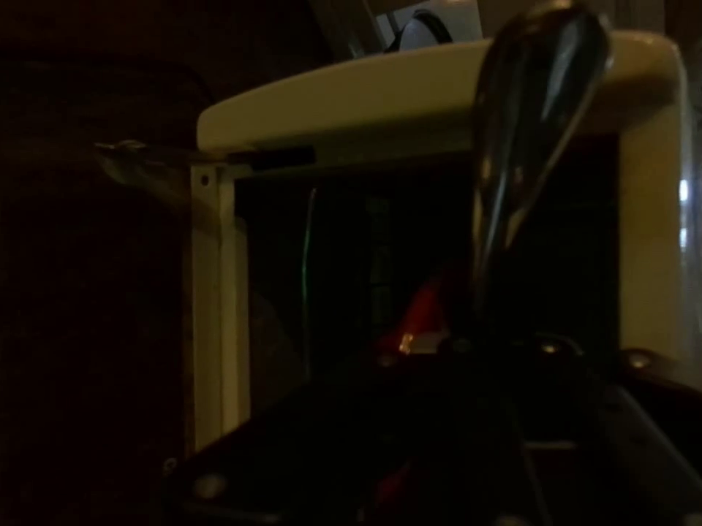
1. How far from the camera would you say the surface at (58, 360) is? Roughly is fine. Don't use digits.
Twenty centimetres.
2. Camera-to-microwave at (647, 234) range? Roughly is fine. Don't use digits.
Fourteen centimetres.
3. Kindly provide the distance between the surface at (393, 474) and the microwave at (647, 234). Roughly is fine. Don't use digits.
Nine centimetres.
